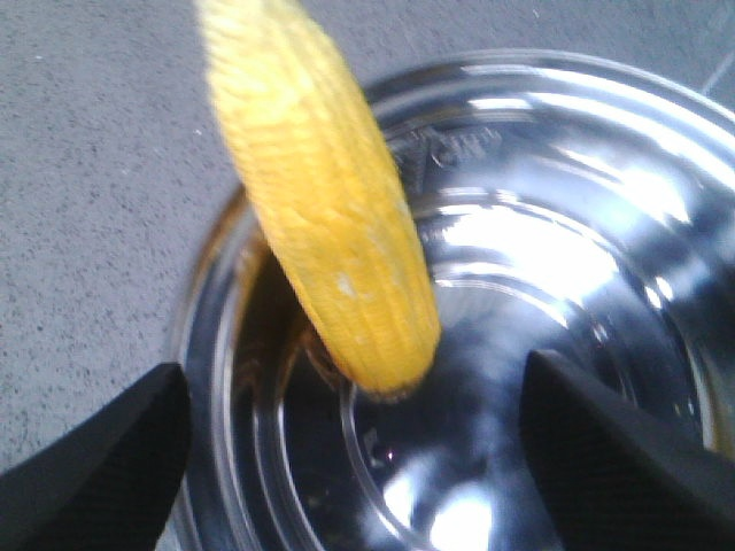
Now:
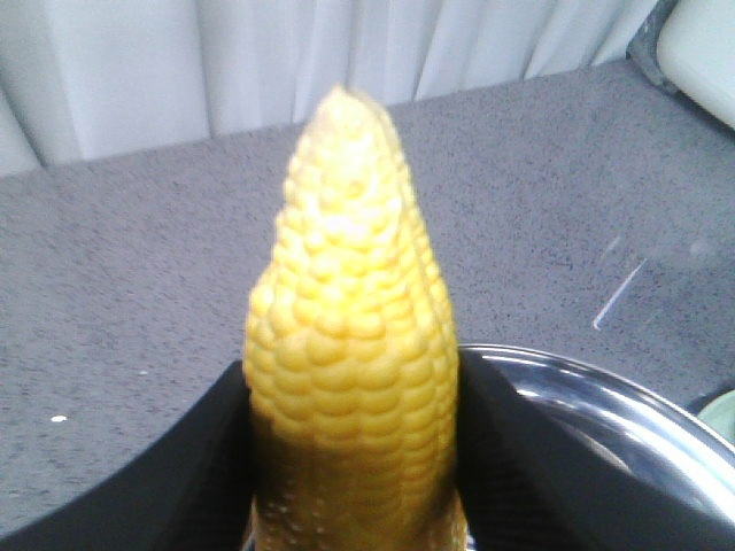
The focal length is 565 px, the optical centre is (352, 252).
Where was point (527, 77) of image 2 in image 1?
out of view
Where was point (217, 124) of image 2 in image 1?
out of view
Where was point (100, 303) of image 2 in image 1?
[151, 68]
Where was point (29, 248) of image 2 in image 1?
[80, 17]
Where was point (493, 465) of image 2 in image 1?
on the gripper
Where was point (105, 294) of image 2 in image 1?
[154, 59]
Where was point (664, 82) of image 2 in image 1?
out of view
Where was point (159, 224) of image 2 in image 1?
out of view
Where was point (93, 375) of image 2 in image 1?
[151, 134]
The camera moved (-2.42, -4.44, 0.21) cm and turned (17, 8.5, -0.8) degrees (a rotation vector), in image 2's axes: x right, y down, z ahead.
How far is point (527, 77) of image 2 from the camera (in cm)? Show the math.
In image 1: out of view, so can't triangulate
Depth ≈ 58.0 cm
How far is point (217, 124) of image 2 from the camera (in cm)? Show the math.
In image 1: out of view, so can't triangulate
Depth ≈ 47.5 cm
